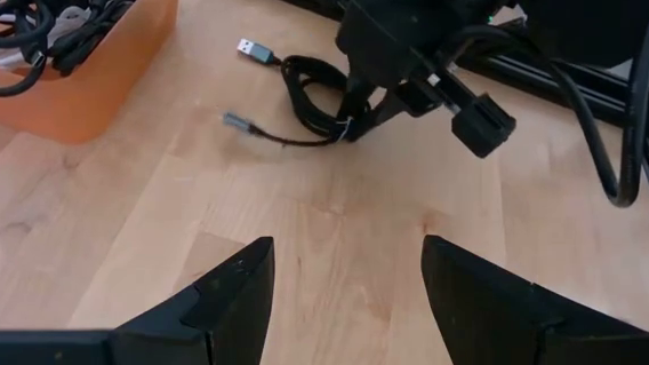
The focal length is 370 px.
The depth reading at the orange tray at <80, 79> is 20.8 centimetres.
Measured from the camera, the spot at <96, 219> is 22.8 centimetres away.
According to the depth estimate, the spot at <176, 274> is 22.4 centimetres from the camera.
